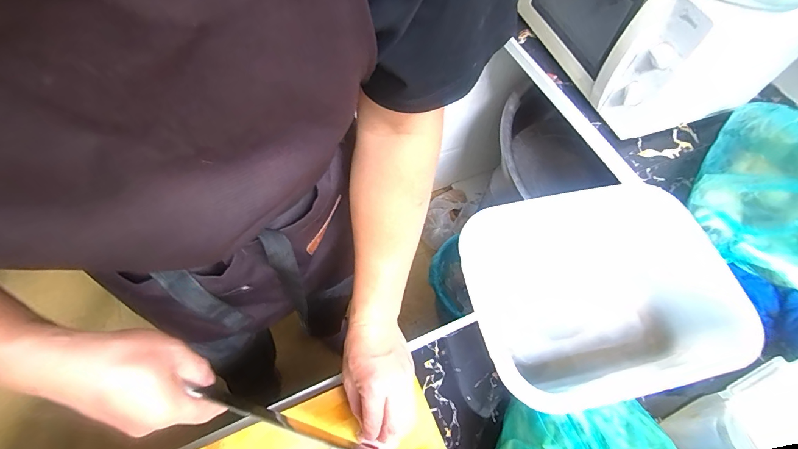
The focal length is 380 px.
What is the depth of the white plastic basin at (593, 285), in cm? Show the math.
Opposite edges: (477, 322), (724, 260)
Actual size ≈ 32.7 cm
Size in the image = √((724 - 477)² + (322 - 260)²) = 255 px
Distance from the camera = focal length × actual size / size in the image = 380 × 32.7 / 255 = 48.7 cm
